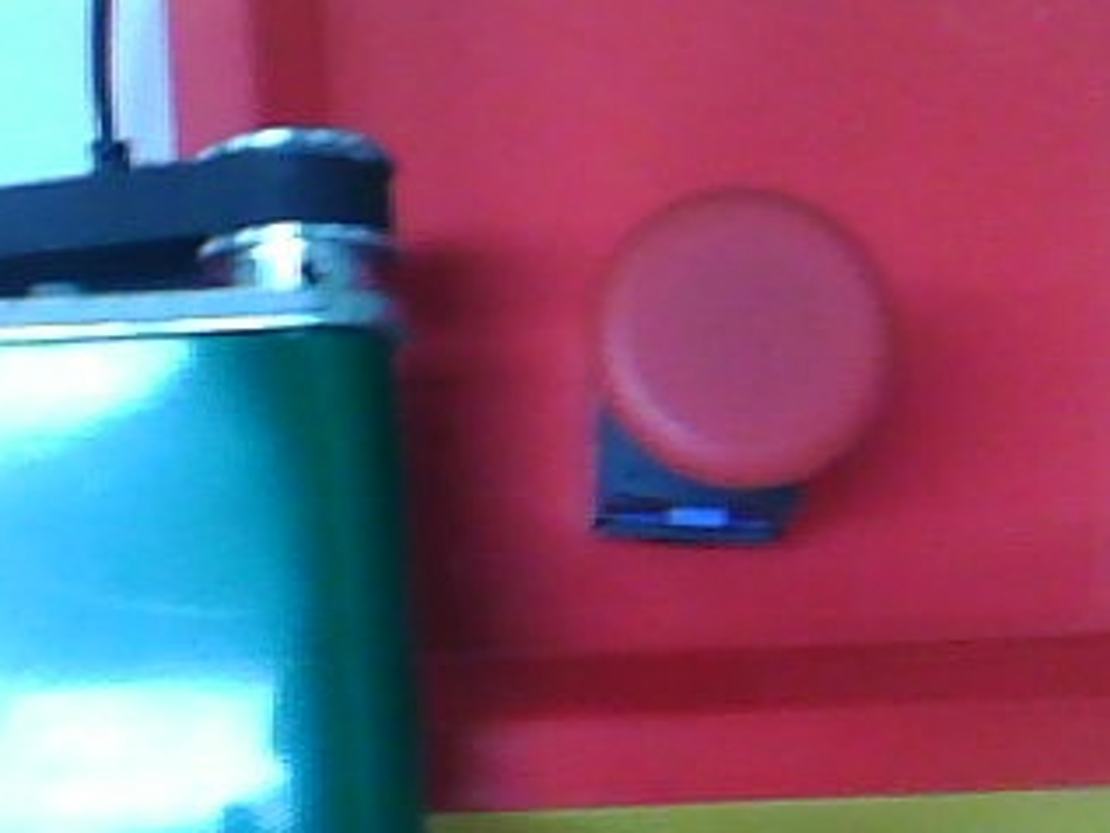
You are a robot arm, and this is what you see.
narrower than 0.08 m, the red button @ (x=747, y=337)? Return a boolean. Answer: True
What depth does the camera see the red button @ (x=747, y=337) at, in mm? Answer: 214 mm.
